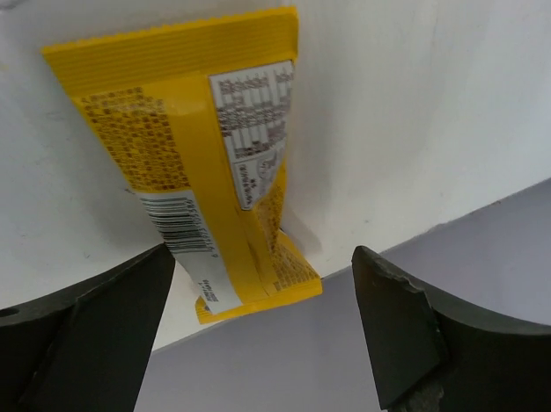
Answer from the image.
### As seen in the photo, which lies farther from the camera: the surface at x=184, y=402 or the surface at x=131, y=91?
Probably the surface at x=184, y=402.

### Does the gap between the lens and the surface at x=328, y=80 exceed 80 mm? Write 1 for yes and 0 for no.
1

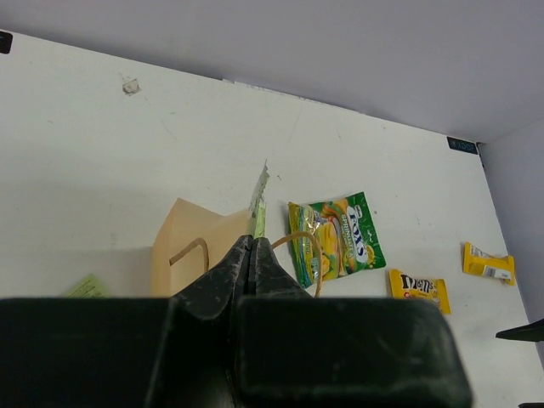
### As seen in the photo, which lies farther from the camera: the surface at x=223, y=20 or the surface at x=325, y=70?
Probably the surface at x=325, y=70.

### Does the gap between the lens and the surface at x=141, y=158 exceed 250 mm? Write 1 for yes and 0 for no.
1

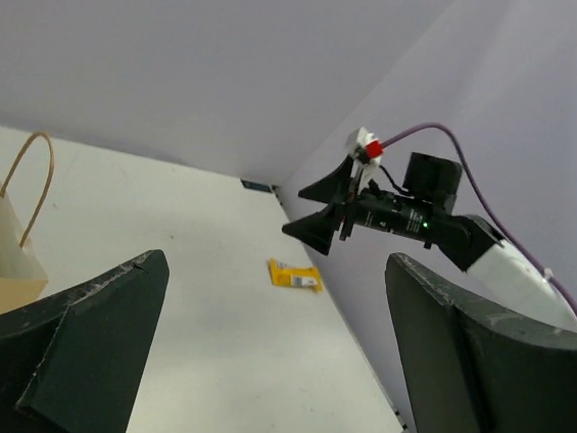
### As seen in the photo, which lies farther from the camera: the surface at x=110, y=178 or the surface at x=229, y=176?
Probably the surface at x=229, y=176.

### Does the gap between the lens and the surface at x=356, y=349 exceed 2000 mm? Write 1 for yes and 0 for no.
0

